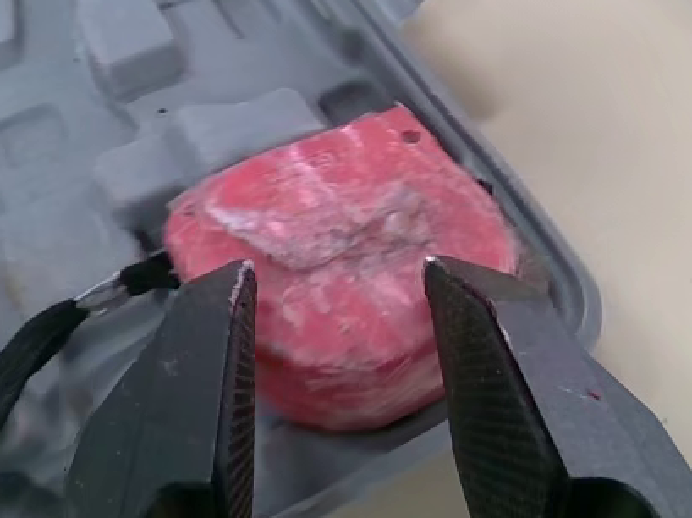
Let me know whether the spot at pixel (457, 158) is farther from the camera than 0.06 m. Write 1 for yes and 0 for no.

1

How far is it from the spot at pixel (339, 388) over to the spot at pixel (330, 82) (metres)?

0.076 m

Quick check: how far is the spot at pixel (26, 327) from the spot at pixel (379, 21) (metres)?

0.097 m

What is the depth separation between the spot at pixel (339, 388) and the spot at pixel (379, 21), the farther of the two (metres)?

0.040 m

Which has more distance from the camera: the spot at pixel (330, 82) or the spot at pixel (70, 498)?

the spot at pixel (330, 82)

